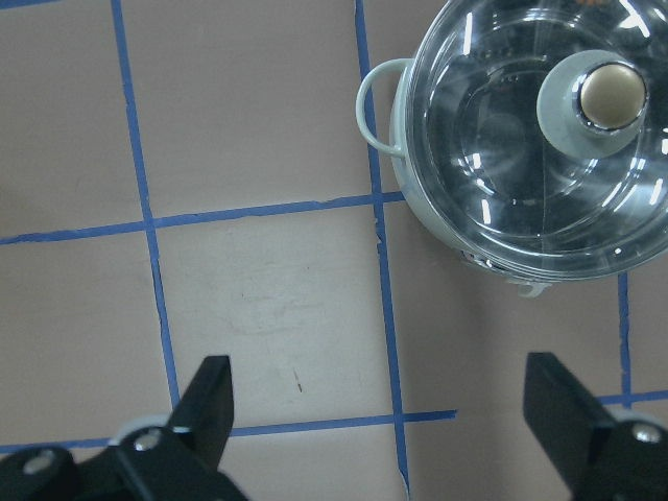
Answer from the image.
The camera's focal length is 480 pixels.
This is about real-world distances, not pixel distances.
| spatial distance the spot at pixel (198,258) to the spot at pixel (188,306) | 5.1 centimeters |
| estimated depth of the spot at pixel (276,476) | 50.9 centimeters |
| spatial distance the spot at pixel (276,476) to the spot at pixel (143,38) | 47.1 centimeters |
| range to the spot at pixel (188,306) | 49.9 centimeters |
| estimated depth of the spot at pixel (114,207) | 49.4 centimeters |
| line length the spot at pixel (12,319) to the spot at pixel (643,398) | 66.3 centimeters |
